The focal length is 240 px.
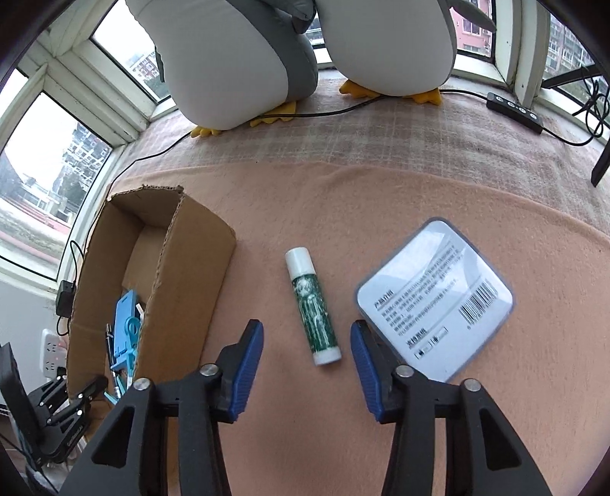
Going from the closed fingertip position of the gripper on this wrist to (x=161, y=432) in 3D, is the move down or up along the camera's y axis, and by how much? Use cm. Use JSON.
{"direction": "down", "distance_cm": 2.1}

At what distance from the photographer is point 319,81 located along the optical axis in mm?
227

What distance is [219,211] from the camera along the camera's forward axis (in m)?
0.199

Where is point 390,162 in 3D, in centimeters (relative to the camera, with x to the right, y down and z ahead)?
(6.5, -7.9, 16.1)

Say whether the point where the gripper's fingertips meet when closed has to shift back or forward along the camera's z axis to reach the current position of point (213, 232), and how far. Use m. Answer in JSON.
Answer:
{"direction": "forward", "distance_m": 0.020}

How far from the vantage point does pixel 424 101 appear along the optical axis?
16.7 centimetres

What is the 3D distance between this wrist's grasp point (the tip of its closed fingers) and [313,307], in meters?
0.013

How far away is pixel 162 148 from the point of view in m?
0.306

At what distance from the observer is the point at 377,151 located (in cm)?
16.8

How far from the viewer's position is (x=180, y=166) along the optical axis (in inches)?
10.23

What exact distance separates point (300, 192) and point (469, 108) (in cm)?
19.5

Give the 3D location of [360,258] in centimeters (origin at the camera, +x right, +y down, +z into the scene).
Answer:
(3.4, -0.4, 14.5)

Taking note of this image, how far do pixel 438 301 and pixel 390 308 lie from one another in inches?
0.97

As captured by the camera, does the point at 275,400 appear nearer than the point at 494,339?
No

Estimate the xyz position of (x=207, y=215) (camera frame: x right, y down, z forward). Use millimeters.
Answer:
(-64, -32, 141)

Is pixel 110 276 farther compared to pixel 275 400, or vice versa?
pixel 110 276

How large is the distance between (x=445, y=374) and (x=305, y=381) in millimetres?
82

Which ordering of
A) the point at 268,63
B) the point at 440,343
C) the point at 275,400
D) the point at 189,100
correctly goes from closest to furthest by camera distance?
the point at 440,343
the point at 275,400
the point at 268,63
the point at 189,100

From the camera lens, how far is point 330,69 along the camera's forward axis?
230 millimetres

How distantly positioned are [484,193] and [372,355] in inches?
5.51

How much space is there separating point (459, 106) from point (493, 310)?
0.657ft

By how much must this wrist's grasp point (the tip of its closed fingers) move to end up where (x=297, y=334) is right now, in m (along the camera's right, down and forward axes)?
(-0.007, 0.007, 0.014)

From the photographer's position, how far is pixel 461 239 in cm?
10.4

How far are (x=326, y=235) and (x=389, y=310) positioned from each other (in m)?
0.069

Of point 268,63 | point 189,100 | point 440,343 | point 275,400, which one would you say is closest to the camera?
point 440,343

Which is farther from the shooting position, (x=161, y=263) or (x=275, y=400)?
(x=275, y=400)

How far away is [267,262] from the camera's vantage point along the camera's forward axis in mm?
165
